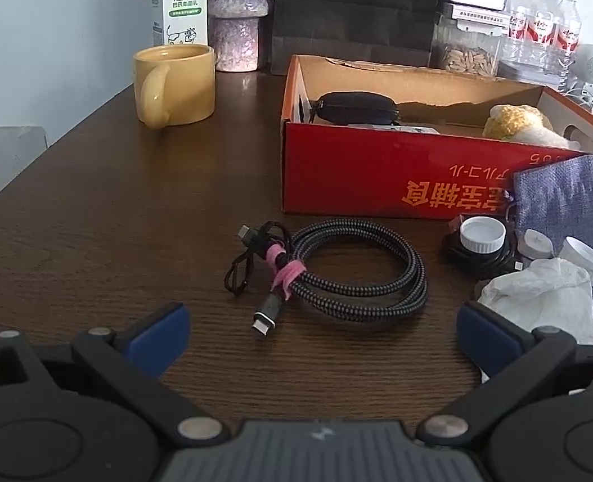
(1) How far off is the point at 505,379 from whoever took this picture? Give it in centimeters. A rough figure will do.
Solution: 7 centimeters.
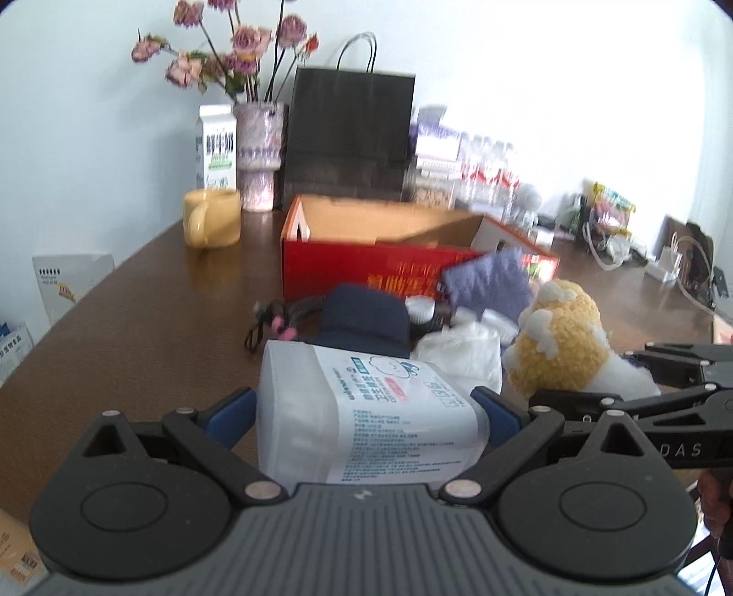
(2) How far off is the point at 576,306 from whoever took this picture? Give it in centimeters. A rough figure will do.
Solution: 19 centimeters.
